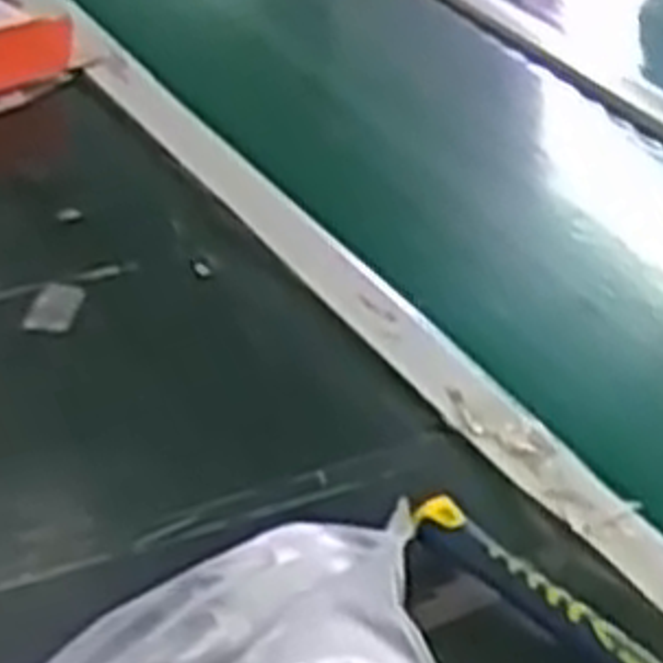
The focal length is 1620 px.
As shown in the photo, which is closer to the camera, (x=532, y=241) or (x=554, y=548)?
(x=554, y=548)

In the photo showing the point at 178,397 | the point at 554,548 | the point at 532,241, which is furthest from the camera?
the point at 532,241

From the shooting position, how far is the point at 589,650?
2.269 ft

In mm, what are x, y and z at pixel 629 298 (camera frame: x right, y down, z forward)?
(298, -33, 1617)

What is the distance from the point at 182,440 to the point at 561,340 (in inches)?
32.46

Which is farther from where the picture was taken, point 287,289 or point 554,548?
point 287,289

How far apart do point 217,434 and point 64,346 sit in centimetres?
10.3

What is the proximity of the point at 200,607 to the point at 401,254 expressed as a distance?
971mm

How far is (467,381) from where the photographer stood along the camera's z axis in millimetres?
872

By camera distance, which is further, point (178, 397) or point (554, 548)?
point (178, 397)

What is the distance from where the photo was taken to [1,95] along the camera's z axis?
114.1 cm

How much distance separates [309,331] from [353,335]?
0.026 metres

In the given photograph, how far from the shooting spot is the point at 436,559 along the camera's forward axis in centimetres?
75.0

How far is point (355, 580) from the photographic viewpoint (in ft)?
2.055

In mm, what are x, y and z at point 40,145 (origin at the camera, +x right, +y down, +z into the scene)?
(-195, -125, 1099)

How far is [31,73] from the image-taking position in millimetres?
1162

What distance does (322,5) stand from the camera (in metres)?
1.408

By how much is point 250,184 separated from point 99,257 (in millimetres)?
119

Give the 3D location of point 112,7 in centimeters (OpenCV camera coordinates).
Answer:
(-21.4, -31.8, 159.3)

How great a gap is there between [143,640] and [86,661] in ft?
0.074

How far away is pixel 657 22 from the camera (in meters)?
2.059

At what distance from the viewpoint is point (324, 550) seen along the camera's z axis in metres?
0.646

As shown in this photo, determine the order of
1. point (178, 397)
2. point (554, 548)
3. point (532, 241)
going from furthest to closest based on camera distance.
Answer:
point (532, 241), point (178, 397), point (554, 548)
